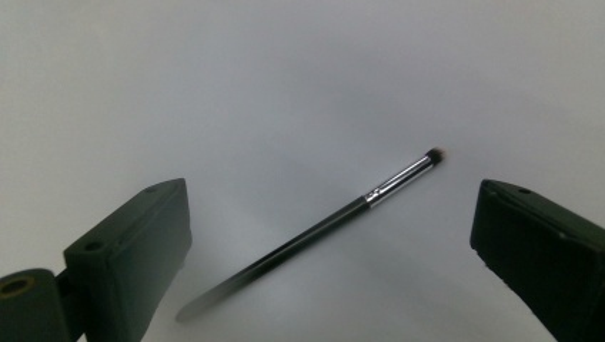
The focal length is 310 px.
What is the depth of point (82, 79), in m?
0.194
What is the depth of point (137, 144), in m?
0.175
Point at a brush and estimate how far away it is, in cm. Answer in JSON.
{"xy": [321, 228], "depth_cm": 15.1}
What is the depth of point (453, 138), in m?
0.169
